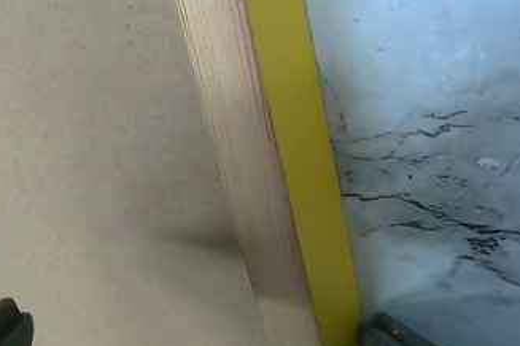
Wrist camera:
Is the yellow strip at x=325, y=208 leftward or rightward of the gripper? Hmm, right.
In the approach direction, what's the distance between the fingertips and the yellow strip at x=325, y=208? Something like 0.8 cm.
